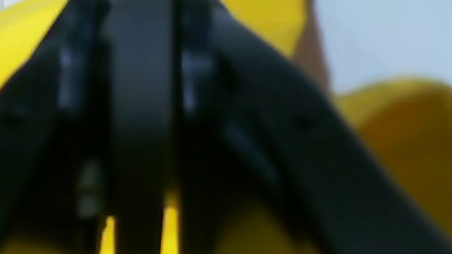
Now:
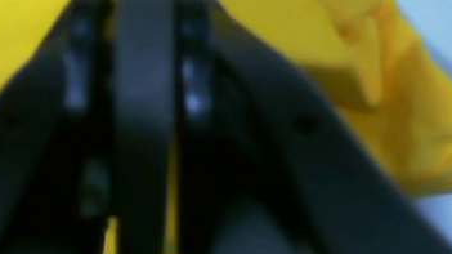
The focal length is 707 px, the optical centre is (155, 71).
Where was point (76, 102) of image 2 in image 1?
on the gripper
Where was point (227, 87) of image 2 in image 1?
on the gripper
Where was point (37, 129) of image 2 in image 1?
on the gripper
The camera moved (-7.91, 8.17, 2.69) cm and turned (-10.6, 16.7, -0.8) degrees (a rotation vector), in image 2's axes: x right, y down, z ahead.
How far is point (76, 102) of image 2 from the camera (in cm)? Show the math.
In image 1: it moves with the camera, so can't triangulate
Depth ≈ 8.9 cm
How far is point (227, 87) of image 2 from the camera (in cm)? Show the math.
In image 1: it moves with the camera, so can't triangulate
Depth ≈ 9.3 cm
